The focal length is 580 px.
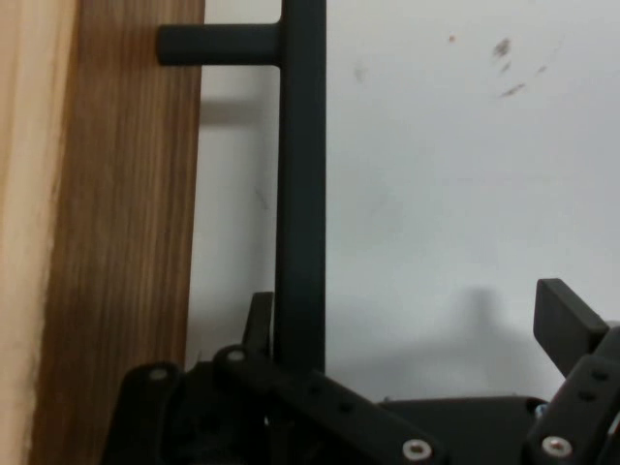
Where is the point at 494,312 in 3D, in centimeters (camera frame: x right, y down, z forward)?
(7.0, 3.1, 22.3)

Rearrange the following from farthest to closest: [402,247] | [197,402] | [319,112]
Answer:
[402,247] > [319,112] > [197,402]

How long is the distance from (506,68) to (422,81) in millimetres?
35

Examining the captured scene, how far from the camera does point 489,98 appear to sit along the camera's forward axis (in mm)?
245

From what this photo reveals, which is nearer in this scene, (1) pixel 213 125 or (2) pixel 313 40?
(2) pixel 313 40

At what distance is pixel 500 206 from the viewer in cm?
23.3

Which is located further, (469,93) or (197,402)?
(469,93)

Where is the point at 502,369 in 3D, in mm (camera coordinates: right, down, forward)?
(71, 51, 218)

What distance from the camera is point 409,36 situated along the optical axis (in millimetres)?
255

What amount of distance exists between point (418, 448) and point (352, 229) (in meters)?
0.145

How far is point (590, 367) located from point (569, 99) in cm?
15.7

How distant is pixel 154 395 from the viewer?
11.7 centimetres

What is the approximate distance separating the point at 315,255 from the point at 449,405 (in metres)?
0.061

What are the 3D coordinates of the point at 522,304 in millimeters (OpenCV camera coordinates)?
(80, 28, 223)

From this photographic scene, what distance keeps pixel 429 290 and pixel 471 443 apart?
125 millimetres

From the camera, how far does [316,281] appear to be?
0.162 metres

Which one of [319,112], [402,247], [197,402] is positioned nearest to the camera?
[197,402]

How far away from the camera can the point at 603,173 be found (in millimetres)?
233

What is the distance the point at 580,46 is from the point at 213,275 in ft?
0.589

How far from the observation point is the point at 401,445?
0.095 meters

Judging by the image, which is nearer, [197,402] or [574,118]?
[197,402]

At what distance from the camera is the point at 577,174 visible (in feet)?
0.767

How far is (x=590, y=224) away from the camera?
22.9 cm
